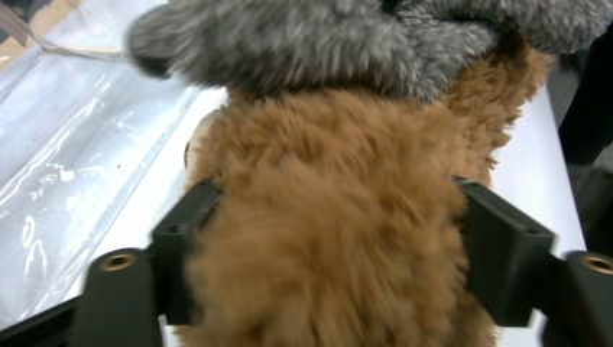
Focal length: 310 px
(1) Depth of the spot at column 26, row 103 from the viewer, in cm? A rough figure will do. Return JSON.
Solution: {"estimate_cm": 28}
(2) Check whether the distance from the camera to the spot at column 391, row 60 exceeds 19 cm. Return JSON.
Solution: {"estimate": false}
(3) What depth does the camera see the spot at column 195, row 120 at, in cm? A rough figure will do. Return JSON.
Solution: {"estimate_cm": 25}
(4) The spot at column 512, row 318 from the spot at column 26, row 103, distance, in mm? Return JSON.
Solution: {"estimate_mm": 383}
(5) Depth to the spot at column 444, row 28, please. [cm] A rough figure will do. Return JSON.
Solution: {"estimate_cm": 12}
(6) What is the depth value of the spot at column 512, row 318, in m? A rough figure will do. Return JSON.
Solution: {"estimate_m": 0.07}
